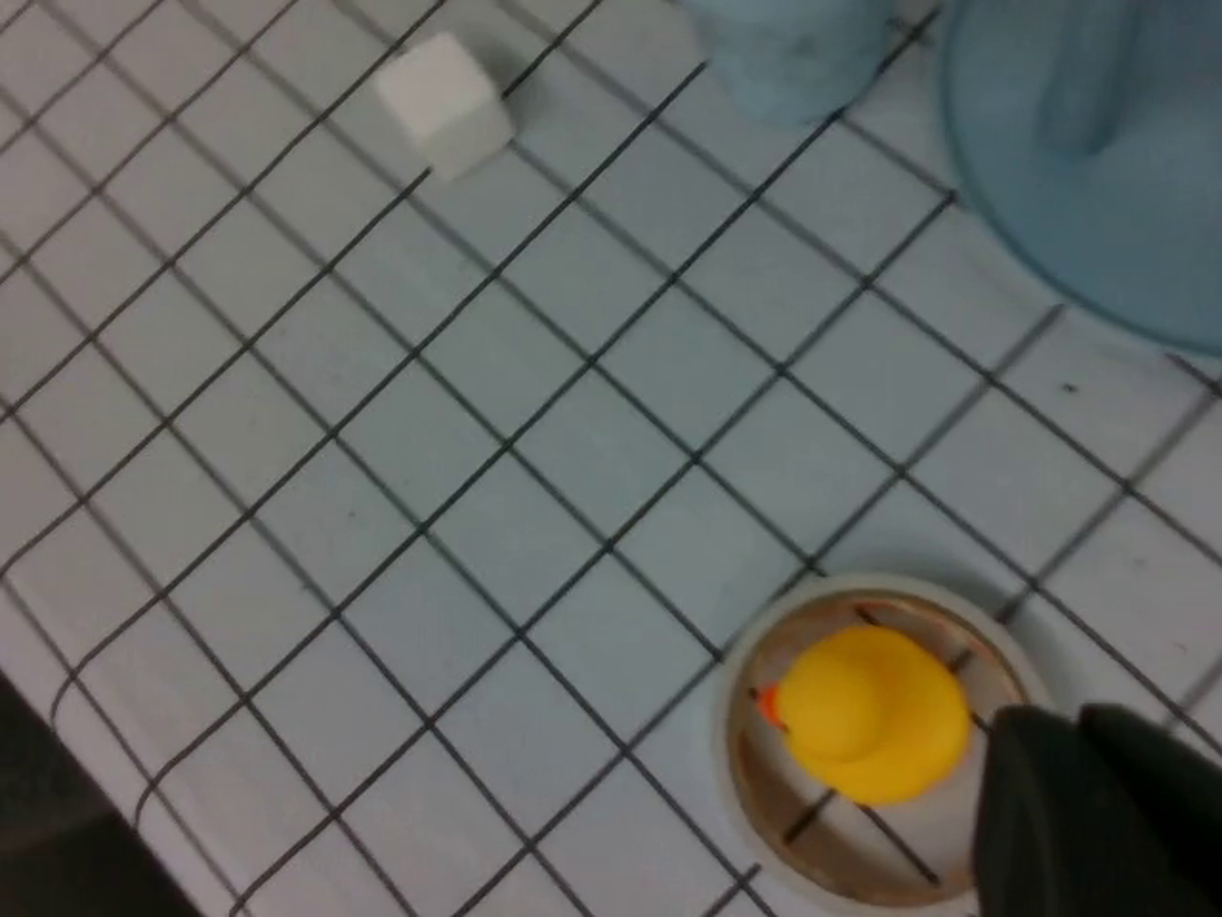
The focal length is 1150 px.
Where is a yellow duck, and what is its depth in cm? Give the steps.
Location: (871, 711)
Endpoints: (801, 766), (944, 663)
Size in pixels = sqrt((944 - 801)^2 + (766 - 663)^2) = 176 px
True size ≈ 5.1 cm
Distance = focal length * true size / size in pixels = 1150 * 5.1 / 176 = 33.3 cm
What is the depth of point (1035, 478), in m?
0.349
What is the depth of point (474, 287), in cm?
40.8
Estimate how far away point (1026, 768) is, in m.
0.100
